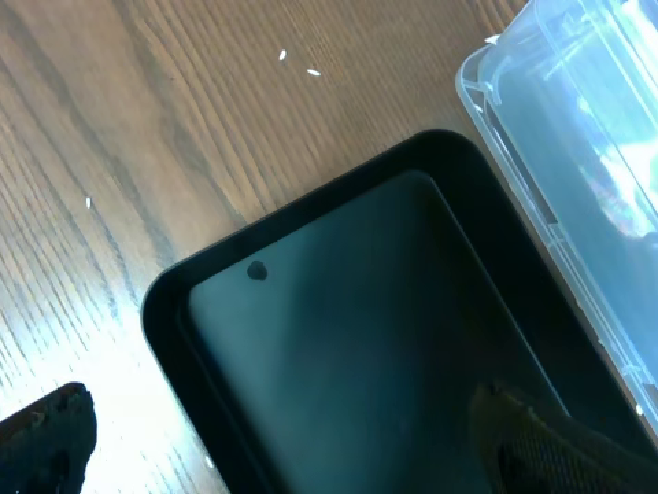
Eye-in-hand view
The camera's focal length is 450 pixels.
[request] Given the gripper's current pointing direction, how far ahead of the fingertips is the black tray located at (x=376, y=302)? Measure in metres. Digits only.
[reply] 0.142
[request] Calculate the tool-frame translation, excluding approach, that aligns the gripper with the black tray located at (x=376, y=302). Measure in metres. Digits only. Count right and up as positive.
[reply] +0.055, -0.067
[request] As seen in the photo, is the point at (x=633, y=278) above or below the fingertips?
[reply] above
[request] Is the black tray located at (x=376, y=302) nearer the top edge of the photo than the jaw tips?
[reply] yes
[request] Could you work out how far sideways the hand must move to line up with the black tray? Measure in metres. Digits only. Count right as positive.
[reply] +0.055
